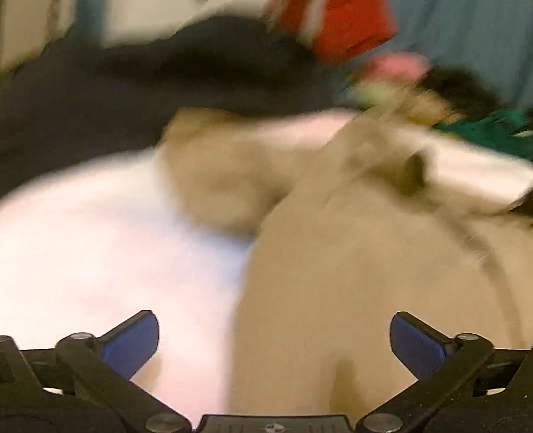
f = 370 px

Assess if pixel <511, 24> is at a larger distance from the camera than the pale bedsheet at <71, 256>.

Yep.

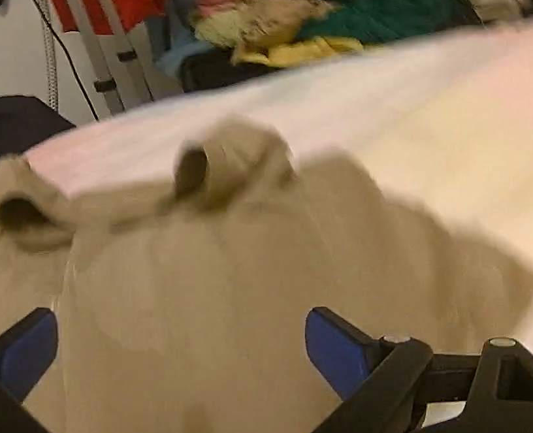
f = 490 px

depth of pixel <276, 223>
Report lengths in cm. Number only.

35.2

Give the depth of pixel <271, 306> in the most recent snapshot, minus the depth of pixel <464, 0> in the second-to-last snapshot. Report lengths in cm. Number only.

-87.5

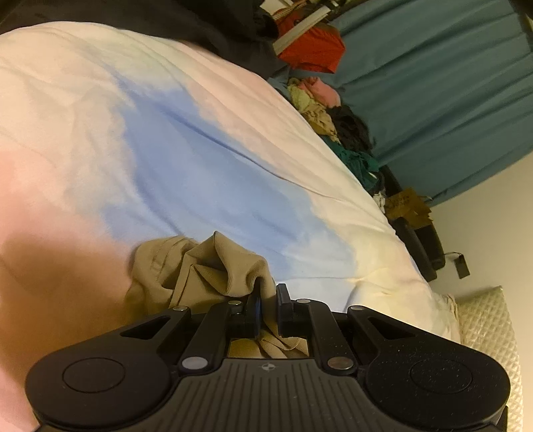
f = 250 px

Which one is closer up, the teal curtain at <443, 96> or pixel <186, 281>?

pixel <186, 281>

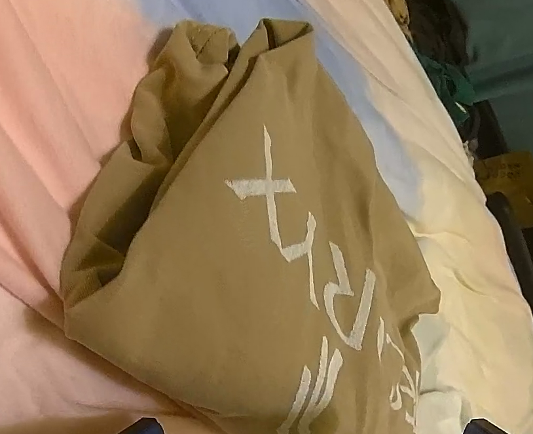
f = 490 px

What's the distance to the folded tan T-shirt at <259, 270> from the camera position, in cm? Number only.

16.1

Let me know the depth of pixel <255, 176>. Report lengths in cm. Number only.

17.6

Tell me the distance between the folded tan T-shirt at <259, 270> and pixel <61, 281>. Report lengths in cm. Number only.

6.6

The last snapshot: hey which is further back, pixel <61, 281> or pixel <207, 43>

pixel <207, 43>

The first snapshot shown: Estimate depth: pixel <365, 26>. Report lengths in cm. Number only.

100.7

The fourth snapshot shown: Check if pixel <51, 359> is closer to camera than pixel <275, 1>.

Yep.

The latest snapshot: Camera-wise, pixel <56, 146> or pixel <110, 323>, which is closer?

pixel <110, 323>

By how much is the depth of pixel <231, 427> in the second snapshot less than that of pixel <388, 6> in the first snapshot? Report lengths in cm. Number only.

98.2

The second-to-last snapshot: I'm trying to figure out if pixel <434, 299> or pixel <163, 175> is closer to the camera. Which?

pixel <163, 175>

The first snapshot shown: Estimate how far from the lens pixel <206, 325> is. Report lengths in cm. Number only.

22.7

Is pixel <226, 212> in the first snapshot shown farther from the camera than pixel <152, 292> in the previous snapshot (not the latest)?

Yep.

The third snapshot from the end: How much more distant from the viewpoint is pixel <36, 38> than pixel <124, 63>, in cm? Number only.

39.5

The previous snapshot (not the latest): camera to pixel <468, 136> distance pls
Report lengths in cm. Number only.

130.0

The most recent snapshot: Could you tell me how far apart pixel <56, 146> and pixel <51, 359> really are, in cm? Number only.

7.4

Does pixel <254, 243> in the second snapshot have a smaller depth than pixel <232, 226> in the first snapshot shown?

Nope.

